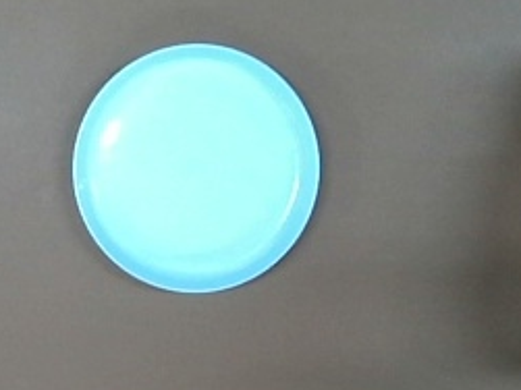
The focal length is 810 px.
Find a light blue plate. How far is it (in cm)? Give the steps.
Position in the image: (198, 152)
Edges: (196, 44), (196, 291)
Apparent size = 291 - 44 = 247 px
Real size ≈ 18.6 cm
Depth = focal length · real size / apparent size = 810 · 18.6 / 247 = 61.0 cm
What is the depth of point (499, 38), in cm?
60.5
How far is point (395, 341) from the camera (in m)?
0.644
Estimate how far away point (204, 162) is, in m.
0.617
